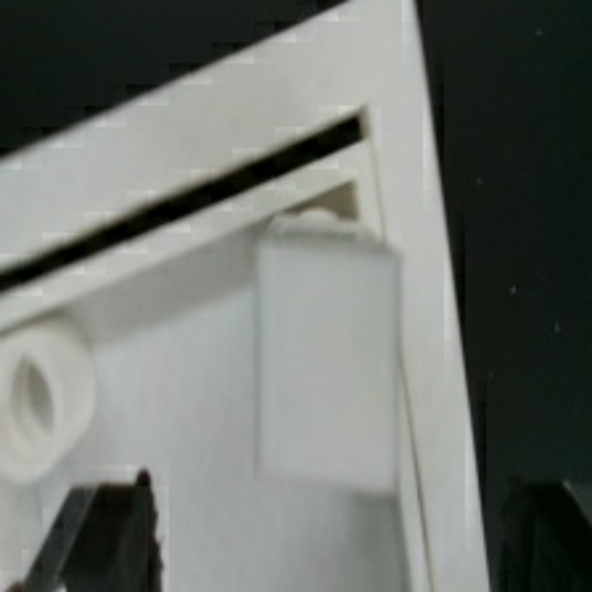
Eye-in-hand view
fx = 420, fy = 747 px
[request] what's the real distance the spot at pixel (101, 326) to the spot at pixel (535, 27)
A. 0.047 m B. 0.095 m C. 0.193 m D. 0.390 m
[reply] C
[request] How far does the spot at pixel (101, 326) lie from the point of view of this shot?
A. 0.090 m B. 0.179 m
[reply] B
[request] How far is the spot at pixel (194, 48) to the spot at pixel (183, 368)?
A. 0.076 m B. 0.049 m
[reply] A
